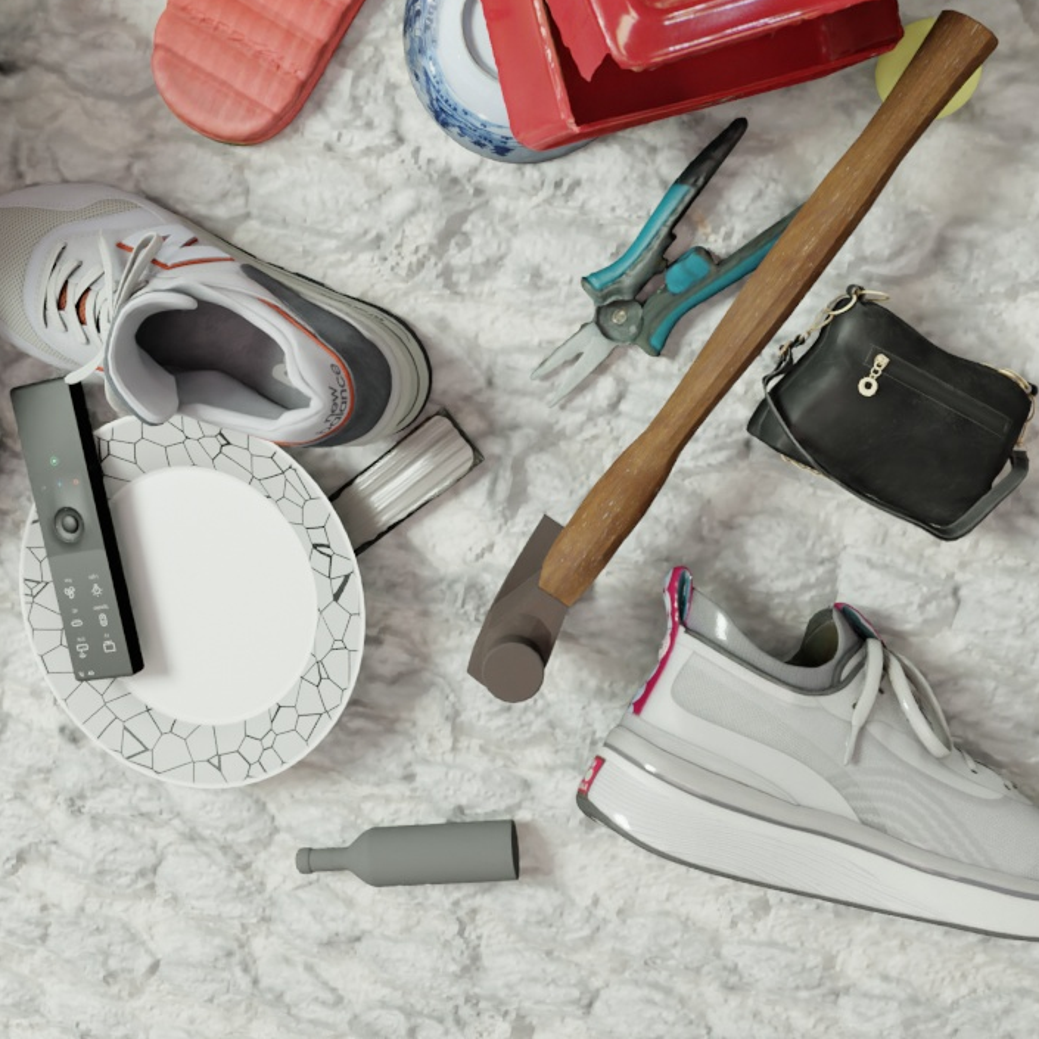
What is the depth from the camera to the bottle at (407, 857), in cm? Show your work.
Edge pixels: (295, 860), (518, 850)
Real size across the view ≈ 11.3 cm
Size in the image = √((518 - 295)² + (860 - 850)²) = 223 px
Focal length ≈ 1350 px
Distance from the camera = focal length × real size / size in the image = 1350 × 11.3 / 223 = 68.4 cm
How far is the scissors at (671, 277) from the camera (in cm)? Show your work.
Edge pixels: (743, 118), (549, 405)
Real size across the view ≈ 15.3 cm
Size in the image = √((743 - 549)² + (405 - 118)²) = 346 px
Distance from the camera = focal length × real size / size in the image = 1350 × 15.3 / 346 = 59.7 cm
